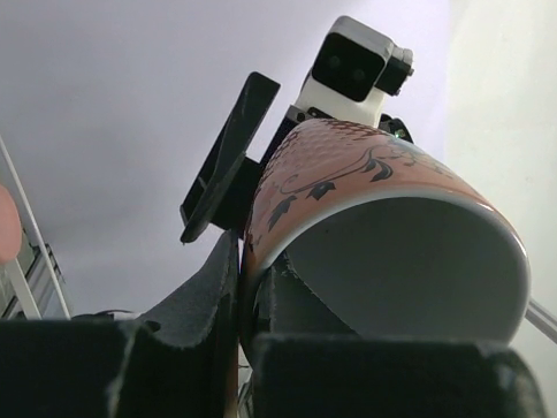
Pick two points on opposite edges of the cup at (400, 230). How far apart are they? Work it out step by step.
Physical span ~ 7.1 cm
Opposite edges: (247, 230), (515, 231)
Apparent span = sqrt((515 - 247)**2 + (231 - 230)**2) = 268 px
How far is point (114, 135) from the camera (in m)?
0.811
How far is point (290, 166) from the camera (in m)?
0.145
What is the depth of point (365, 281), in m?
0.175
